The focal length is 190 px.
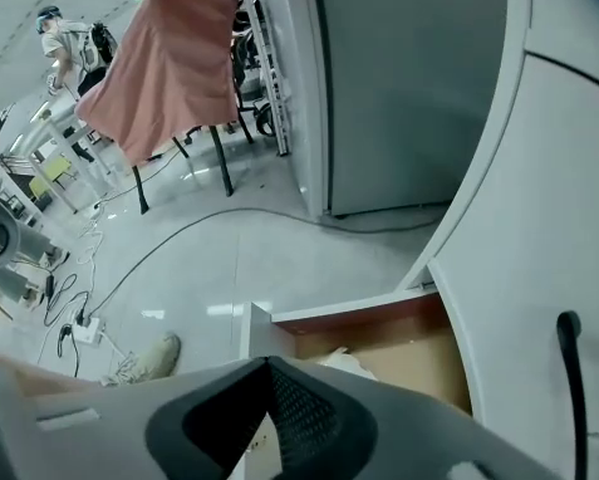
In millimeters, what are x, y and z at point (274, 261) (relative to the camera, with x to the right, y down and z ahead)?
(-72, 63, 540)

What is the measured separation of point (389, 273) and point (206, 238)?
0.600 meters

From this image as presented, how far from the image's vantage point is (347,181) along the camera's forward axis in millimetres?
514

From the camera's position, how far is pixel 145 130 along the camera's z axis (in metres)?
0.566

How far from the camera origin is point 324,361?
271 mm

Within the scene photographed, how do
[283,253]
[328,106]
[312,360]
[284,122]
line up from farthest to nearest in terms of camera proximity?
[284,122] → [283,253] → [328,106] → [312,360]

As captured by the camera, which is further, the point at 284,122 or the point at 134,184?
the point at 134,184

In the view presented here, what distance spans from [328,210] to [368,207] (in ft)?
0.442

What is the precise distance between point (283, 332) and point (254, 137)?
1.364 meters

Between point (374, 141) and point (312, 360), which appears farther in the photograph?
point (374, 141)

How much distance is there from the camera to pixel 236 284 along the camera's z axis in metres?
0.496

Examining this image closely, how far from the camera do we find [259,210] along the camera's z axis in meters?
0.702

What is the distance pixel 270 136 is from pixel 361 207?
855mm

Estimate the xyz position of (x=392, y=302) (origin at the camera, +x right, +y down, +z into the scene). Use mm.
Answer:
(120, 75, 224)

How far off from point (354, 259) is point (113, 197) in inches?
66.58

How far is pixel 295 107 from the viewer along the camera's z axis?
17.35 inches

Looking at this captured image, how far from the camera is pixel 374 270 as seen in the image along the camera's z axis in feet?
1.639

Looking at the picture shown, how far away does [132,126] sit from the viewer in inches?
21.48

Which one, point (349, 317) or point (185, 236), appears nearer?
point (349, 317)

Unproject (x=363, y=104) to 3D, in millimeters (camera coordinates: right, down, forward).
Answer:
(142, -289, 368)

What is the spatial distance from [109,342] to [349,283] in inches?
30.14

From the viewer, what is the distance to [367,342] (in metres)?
0.284

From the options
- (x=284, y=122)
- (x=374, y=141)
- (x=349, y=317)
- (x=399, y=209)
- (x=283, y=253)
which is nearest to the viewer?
(x=349, y=317)
